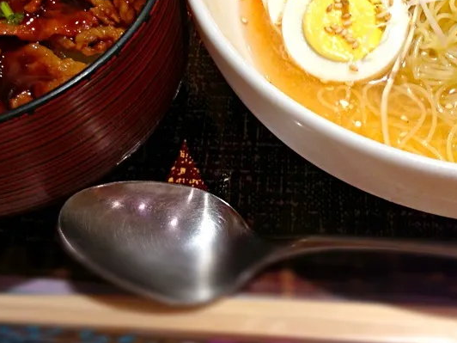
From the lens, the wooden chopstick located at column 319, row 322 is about two hundred twenty millimetres away.
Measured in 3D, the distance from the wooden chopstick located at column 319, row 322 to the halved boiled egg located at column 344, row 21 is one hundred five millimetres.
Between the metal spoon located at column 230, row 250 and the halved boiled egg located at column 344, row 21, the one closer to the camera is the metal spoon.
